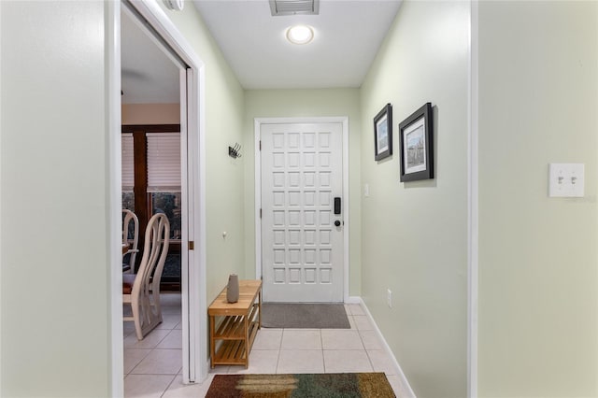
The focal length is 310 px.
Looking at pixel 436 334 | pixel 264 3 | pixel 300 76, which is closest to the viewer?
pixel 436 334

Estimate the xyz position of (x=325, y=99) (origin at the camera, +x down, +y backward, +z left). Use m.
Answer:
(-1.13, -3.48, -0.30)

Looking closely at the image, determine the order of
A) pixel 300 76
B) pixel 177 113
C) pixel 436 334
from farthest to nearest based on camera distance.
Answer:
pixel 177 113
pixel 300 76
pixel 436 334

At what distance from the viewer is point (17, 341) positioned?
0.78m

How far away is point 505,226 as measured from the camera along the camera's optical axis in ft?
3.77

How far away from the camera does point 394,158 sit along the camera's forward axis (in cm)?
217

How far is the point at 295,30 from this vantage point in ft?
7.47

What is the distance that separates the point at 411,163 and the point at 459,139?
0.54m

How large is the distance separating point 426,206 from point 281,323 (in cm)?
197

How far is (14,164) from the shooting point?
2.52ft

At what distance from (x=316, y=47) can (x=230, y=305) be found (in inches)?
84.2

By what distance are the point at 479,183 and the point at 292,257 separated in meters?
2.62

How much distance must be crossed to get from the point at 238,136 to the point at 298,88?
91 cm

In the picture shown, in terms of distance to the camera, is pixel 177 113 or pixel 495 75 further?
pixel 177 113

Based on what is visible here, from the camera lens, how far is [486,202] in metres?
1.15

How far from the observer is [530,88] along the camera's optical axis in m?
1.14

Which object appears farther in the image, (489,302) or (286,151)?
(286,151)

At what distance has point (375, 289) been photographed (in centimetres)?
277

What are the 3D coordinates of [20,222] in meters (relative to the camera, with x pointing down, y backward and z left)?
(0.06, -0.79, 0.72)

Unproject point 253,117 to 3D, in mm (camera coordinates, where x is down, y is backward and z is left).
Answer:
(-934, -3494, 518)

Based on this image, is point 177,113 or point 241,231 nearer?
point 241,231

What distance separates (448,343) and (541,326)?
0.36 metres

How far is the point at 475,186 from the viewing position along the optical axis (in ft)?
3.78
